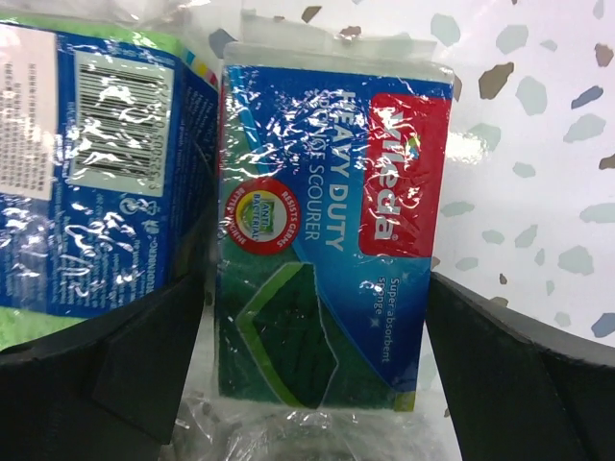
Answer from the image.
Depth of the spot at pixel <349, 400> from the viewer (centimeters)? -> About 13.2 centimeters.
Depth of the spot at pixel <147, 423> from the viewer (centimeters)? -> About 10.0 centimeters.
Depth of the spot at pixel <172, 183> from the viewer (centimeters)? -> About 12.2 centimeters.
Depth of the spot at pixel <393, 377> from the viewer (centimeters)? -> About 13.1 centimeters.
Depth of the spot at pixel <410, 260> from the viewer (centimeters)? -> About 12.5 centimeters.
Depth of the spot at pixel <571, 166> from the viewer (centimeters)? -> About 18.5 centimeters.
